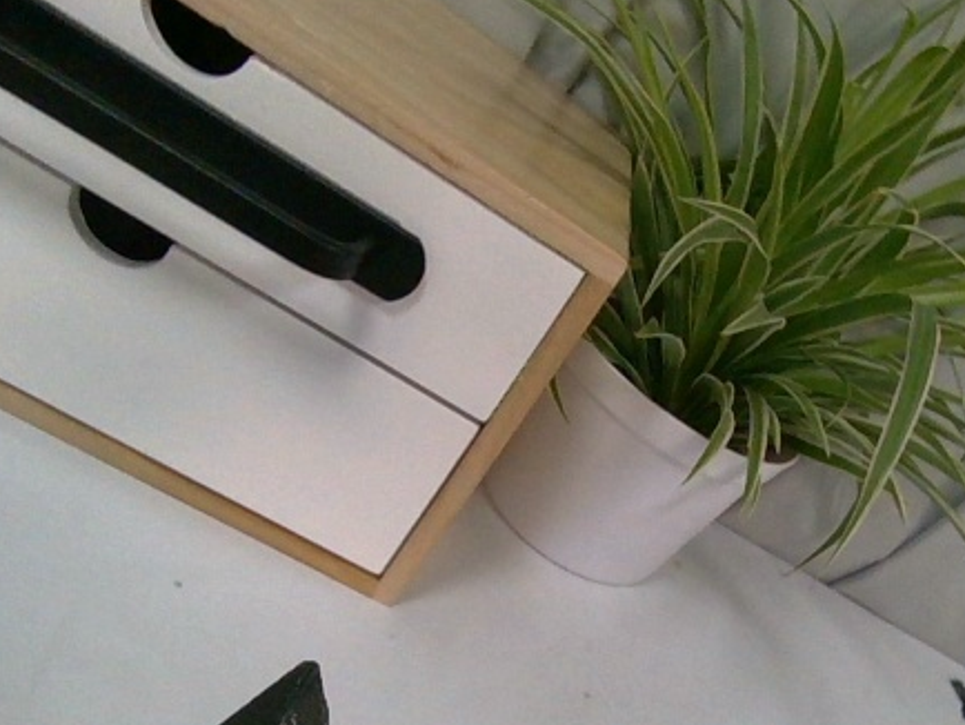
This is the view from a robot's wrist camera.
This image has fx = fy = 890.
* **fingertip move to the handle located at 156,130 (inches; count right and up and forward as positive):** -6.2, 1.0, 9.3
